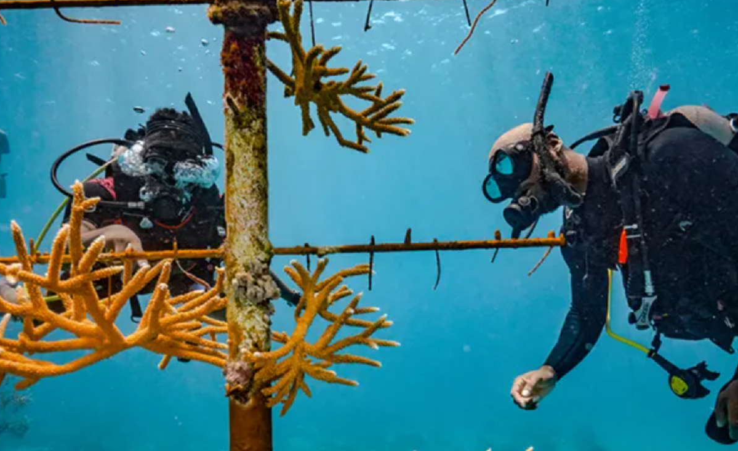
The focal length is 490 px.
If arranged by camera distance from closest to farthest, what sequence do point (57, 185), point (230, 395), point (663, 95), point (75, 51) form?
1. point (230, 395)
2. point (57, 185)
3. point (663, 95)
4. point (75, 51)

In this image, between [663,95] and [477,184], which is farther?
[477,184]

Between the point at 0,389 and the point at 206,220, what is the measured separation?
21578 millimetres

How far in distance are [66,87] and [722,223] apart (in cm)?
4028

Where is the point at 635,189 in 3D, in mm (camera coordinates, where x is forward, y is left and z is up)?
(3606, -2013, 260)

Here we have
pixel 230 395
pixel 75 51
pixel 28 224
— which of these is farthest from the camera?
pixel 28 224

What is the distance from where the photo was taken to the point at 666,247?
140 inches

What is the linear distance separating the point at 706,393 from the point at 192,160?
4.38 m

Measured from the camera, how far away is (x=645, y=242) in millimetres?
3546

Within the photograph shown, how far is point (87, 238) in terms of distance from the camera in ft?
9.81

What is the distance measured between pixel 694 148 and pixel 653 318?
136 cm

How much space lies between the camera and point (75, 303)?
6.83 feet

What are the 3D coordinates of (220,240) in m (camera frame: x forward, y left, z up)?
(4.68, 1.40, -0.16)

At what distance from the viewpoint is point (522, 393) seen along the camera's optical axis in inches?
141

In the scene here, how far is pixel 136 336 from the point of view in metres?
2.00

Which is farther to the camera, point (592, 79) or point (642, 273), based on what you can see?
point (592, 79)

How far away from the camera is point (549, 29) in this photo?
29610mm

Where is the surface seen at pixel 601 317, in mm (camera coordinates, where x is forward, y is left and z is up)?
(4197, -2068, -829)

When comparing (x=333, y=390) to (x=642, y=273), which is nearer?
(x=642, y=273)

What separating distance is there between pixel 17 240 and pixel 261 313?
36.6 inches

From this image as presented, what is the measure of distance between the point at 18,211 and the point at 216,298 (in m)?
82.8

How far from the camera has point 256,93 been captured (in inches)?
83.2

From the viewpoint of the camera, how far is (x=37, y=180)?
2322 inches
